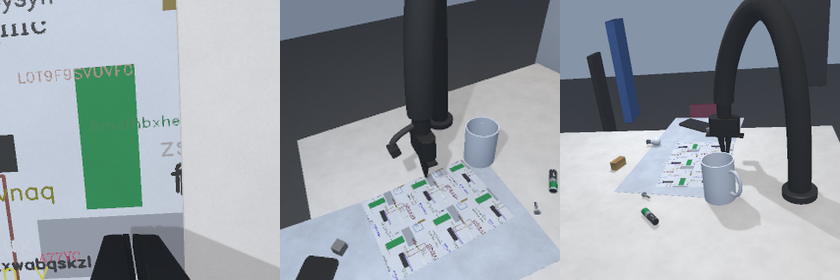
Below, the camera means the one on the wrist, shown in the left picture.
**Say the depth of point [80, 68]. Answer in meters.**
About 0.130 meters.

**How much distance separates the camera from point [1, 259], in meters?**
About 0.148 meters.

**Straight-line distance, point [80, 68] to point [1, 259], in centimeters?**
About 6.3 centimeters.

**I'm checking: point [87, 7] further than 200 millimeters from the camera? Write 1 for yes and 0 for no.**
0

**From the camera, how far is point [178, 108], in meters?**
About 0.136 meters.

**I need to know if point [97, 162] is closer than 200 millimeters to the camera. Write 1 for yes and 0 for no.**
1

